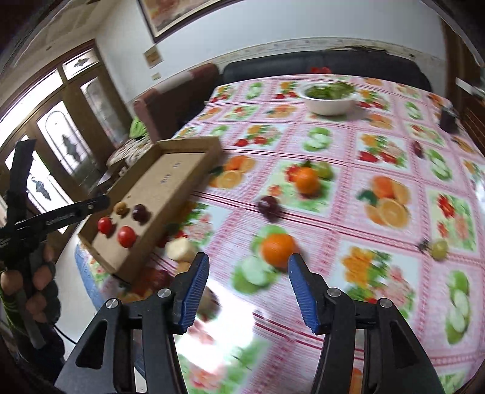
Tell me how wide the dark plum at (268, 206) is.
My estimate is 3 cm.
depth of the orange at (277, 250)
Somewhere near 17 cm.
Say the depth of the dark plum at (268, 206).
Its depth is about 22 cm.
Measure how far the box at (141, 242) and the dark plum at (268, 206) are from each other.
Estimated: 17 cm.
